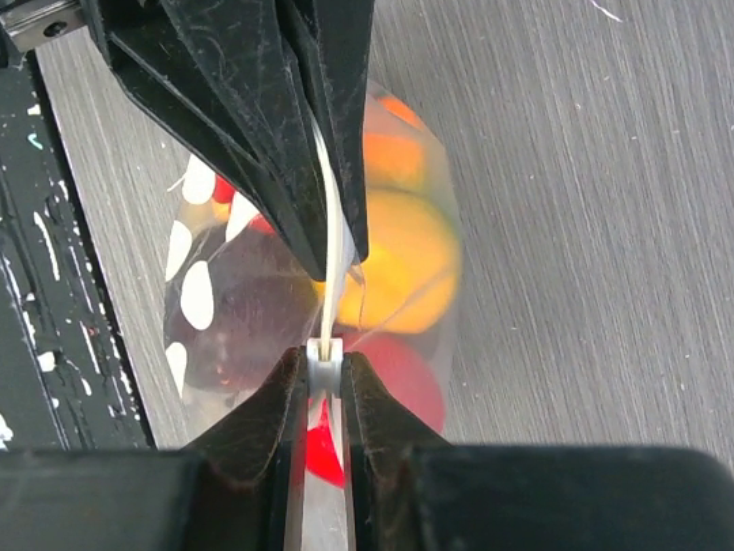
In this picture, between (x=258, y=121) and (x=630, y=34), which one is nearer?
(x=258, y=121)

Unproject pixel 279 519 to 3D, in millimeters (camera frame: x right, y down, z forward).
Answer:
(-10, 29, 61)

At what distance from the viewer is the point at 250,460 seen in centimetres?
7.2

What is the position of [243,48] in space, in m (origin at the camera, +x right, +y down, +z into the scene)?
(-0.022, -0.040, 0.095)

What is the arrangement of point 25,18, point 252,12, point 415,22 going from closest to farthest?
point 252,12 → point 25,18 → point 415,22

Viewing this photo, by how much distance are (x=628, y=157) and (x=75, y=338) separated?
1.318 ft

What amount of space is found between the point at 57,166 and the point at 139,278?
96 mm

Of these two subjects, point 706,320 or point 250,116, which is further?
point 706,320

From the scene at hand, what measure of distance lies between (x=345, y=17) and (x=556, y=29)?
305mm

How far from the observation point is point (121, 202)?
14.28 inches

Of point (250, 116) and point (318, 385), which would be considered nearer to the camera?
point (250, 116)

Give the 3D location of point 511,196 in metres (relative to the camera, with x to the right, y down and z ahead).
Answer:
(0.096, -0.053, 0.366)

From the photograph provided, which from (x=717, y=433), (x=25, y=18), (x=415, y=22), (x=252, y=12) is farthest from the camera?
(x=717, y=433)

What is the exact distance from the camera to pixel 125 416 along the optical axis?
1.227ft

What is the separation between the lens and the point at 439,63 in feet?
1.178

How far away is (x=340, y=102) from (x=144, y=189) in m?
0.290

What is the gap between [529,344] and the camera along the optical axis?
1.228 ft

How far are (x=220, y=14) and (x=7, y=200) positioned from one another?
14.09 inches

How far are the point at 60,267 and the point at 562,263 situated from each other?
34.9cm

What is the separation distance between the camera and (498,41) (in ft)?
1.177

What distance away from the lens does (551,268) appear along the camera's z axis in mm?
370

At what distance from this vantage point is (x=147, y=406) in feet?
1.225

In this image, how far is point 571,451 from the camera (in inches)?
1.38
